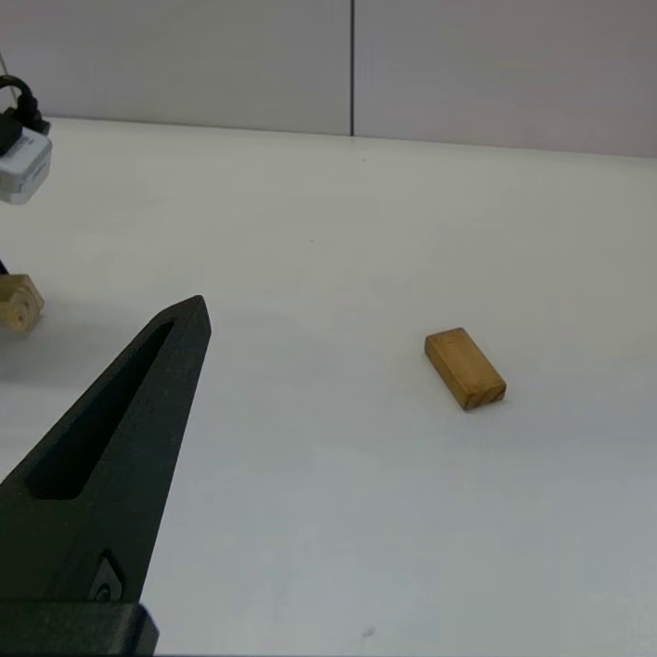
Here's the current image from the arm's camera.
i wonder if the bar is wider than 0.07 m nope
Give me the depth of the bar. 0.370 m
